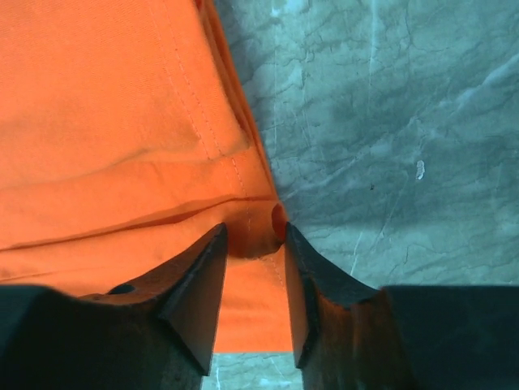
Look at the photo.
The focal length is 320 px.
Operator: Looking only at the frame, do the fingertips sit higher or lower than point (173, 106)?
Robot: Lower.
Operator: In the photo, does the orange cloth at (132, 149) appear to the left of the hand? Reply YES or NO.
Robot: YES.
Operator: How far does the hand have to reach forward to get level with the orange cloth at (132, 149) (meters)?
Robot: About 0.015 m.
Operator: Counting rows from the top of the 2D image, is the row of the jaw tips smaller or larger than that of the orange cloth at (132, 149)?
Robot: Larger.
